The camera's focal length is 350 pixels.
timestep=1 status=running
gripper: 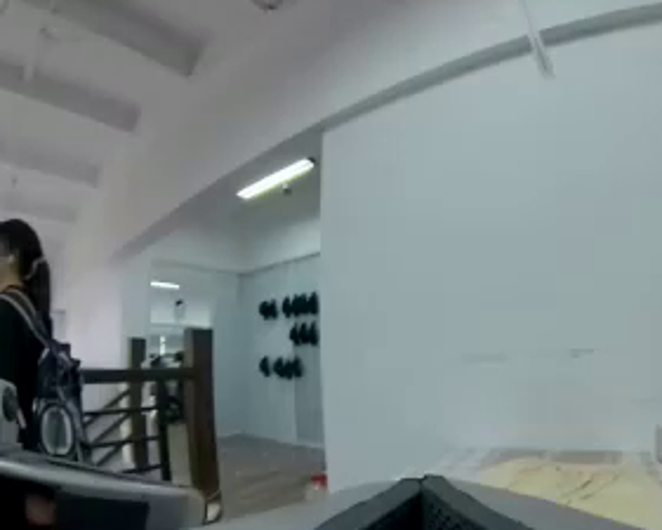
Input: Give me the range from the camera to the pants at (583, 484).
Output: Around 538 mm.
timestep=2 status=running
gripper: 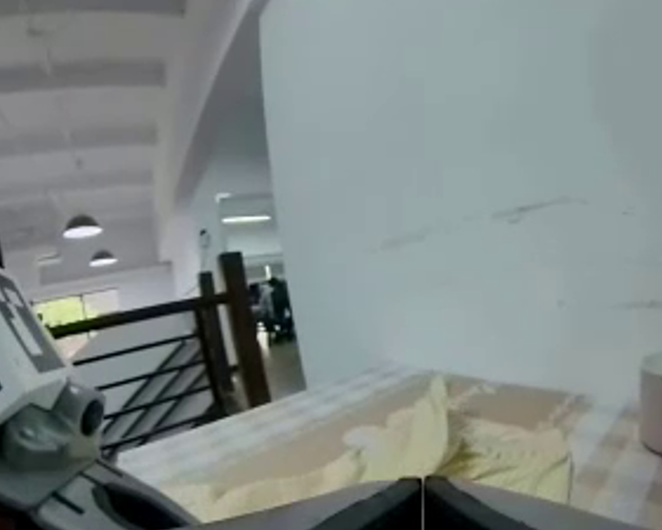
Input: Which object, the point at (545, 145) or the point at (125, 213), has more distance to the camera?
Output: The point at (125, 213).
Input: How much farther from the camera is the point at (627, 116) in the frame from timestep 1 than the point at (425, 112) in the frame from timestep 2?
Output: 158 mm.
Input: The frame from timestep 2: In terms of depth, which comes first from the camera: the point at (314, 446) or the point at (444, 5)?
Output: The point at (314, 446).
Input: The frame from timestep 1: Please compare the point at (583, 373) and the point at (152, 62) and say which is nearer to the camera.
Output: The point at (583, 373).
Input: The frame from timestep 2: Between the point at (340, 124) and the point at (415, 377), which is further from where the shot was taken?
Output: The point at (340, 124).
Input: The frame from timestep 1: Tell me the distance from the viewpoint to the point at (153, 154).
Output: Around 3339 mm.
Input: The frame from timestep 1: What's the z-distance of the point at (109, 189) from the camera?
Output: Around 4440 mm.
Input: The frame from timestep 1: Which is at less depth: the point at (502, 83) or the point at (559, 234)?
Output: The point at (559, 234).
